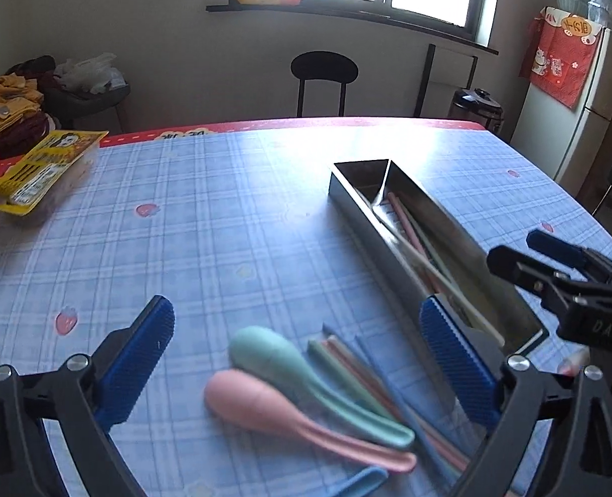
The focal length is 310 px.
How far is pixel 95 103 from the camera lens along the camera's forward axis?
0.688m

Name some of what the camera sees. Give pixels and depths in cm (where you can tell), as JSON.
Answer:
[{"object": "black chair", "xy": [323, 72], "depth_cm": 98.0}, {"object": "fridge", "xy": [594, 113]}, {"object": "green spoon", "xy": [298, 368], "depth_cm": 19.9}, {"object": "pink spoon", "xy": [278, 408], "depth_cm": 17.2}]

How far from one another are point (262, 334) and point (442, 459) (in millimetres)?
160

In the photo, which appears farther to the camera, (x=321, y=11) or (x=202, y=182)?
(x=321, y=11)

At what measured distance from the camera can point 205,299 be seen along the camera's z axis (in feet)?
0.813

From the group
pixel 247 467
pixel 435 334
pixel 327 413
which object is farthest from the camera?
pixel 327 413

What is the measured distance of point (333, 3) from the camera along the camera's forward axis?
101.2 cm

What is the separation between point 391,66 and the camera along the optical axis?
3.969ft

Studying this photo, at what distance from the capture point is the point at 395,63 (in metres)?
1.202

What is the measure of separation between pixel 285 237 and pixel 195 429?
20.0cm

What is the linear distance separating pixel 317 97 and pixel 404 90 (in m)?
0.478

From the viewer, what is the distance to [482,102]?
3.591ft

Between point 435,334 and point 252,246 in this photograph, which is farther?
point 252,246

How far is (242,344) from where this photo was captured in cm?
20.9

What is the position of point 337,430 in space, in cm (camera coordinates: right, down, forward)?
(2.2, 12.3, 18.2)

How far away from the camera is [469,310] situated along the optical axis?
0.246 metres

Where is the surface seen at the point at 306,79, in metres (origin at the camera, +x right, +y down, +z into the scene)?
(0.006, -0.611, 1.004)

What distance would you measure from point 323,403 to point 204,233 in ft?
0.651
